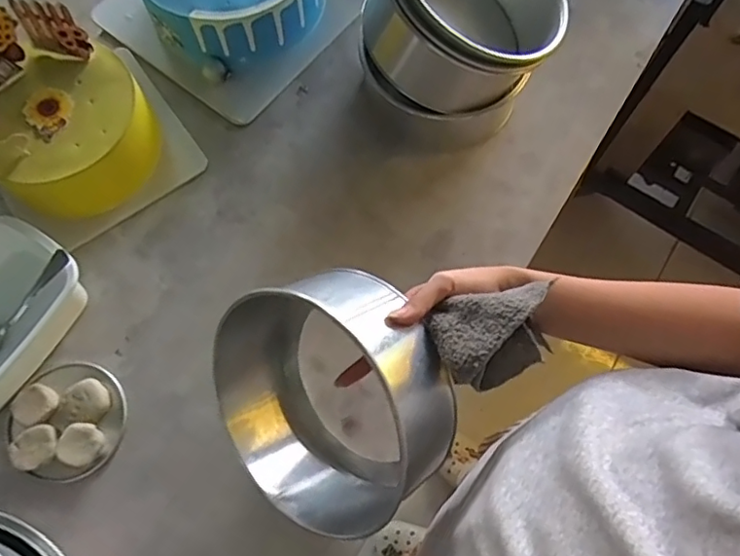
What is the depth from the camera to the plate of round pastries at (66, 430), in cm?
57.0
